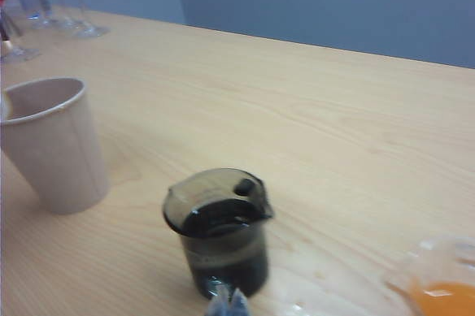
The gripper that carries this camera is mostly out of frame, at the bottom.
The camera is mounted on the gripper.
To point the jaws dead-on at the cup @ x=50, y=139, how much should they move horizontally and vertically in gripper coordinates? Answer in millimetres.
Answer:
145 millimetres to the left, 43 millimetres down
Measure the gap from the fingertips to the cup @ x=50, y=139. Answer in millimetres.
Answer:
223 millimetres
